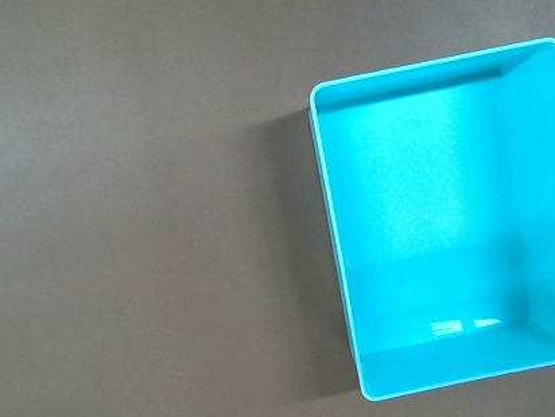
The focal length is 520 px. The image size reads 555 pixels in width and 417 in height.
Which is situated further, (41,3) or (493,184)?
(493,184)

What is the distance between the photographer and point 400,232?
0.615 m

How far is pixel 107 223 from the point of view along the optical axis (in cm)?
59.5

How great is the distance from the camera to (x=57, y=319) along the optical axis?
0.600 m

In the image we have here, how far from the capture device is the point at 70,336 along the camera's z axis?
1.975ft

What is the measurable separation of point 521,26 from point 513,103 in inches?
3.40

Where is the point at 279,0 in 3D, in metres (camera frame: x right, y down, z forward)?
(0.002, -0.225, 0.588)

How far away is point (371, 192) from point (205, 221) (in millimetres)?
194

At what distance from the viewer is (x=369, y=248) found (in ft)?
2.014

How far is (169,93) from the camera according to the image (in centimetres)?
58.8

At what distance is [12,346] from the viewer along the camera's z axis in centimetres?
59.9

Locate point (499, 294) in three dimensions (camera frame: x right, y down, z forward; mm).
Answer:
(266, 104, 627)

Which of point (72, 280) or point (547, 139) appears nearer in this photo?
point (547, 139)

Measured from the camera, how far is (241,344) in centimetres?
61.4

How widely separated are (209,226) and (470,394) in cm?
38.3

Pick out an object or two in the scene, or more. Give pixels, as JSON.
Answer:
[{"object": "bin", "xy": [329, 172]}]

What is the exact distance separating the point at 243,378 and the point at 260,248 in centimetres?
16.1
